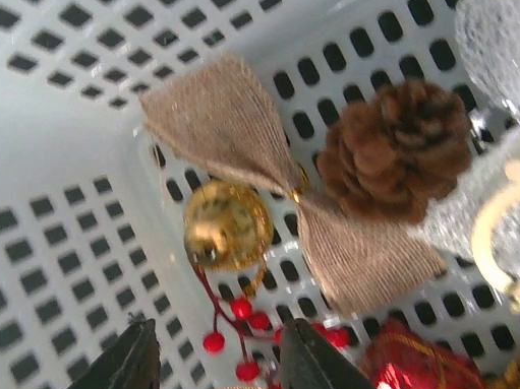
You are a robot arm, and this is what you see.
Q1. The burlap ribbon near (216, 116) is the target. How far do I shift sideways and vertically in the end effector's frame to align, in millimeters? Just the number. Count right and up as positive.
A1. -1, 38

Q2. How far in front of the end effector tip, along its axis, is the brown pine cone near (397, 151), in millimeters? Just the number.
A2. 25

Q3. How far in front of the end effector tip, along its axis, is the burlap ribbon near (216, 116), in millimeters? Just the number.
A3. 66

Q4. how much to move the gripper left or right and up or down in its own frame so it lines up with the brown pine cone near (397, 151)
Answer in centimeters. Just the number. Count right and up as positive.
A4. 4.4, 3.9

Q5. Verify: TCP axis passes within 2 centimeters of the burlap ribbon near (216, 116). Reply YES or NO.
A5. NO

